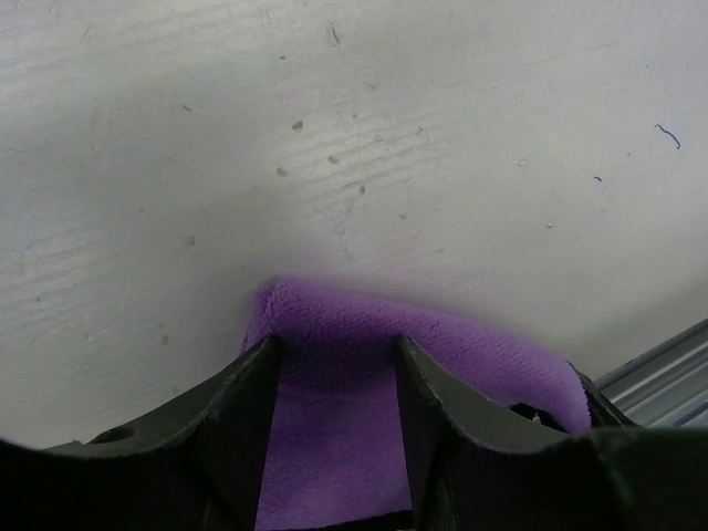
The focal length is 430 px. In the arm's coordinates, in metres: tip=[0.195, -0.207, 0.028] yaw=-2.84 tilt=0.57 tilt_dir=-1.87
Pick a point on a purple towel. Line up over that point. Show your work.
Purple towel: pixel (335, 464)
Where the gripper would land: (334, 335)
Gap right in the image ≈ 0.000 m
Gap up in the image ≈ -0.061 m
Image right, in the arm's axes = (cos(yaw), sin(yaw)) = (cos(-2.84), sin(-2.84)) = (-0.955, -0.297)
Image up, in the arm's axes = (-sin(yaw), cos(yaw)) = (0.297, -0.955)
Move = gap right × image right + gap up × image up = 0.000 × (-0.955, -0.297) + (-0.061) × (0.297, -0.955) = (-0.018, 0.058) m
Target = tip + move = (0.195, -0.207) + (-0.018, 0.058) = (0.177, -0.149) m
Length of the move = √((-0.018)² + 0.058²) = 0.061 m
Lined up before the move (within 0.02 m)? 0.061 ≥ 0.02, so no
